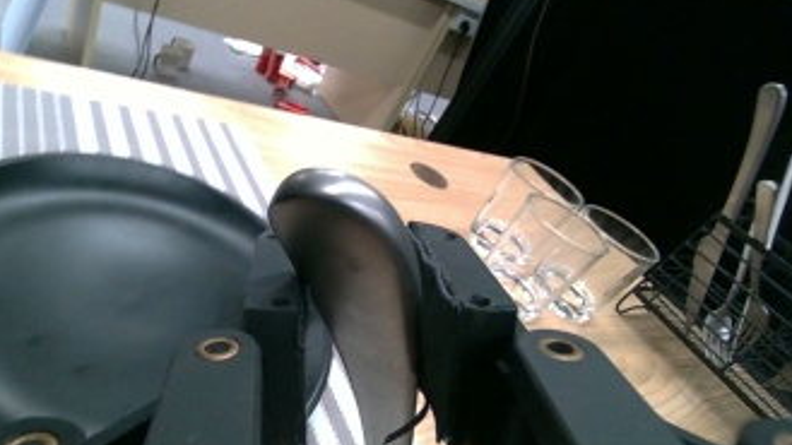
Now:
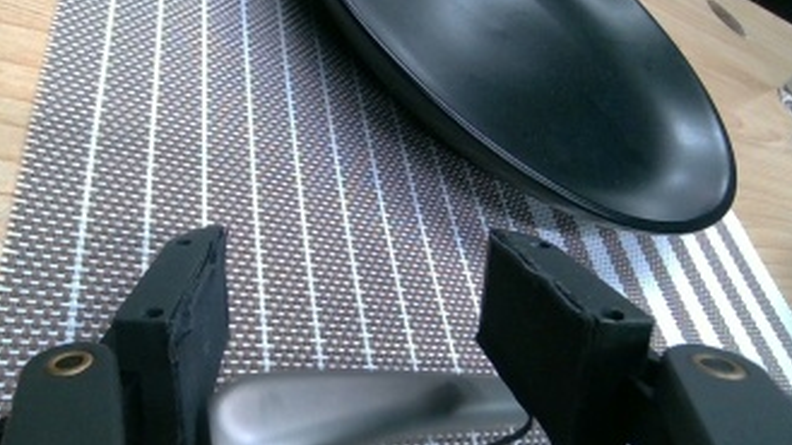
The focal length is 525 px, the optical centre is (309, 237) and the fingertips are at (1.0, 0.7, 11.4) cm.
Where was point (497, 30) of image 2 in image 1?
[130, 302]
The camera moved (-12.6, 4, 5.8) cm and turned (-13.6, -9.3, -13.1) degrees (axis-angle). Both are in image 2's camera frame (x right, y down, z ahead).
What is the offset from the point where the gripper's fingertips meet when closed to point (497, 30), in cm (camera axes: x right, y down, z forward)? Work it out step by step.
Match in image 1: (130, 302)
Lens distortion: small
With the camera's turn undone = (130, 302) rotated by (13.6, 9.3, 13.1) degrees = (224, 146)
Disparity in x = 224 - 497 = -273 px
Pixels from centre = 224 - 309 = -85 px
Depth = (focal length * move right - pixels from centre * move ahead) / disparity = (525 * (-12.6) - (-85) * 5.8) / (-273) = (-6615 - (-493)) / (-273) = -6122 / (-273) = 22.4 cm
Right of the camera = (x - centre x) * depth / focal length = (497 - 309) * 22.4 / 525 = 8.0 cm
Down from the camera = (y - centre y) * depth / focal length = (30 - 237) * 22.4 / 525 = -8.8 cm
Offset = (right, down, depth) - fingertips = (8.0, -8.8, 22.4) - (1.0, 0.7, 11.4) = (7.0, -9.5, 11.0) cm
Would the fingertips close on that exact spot? no
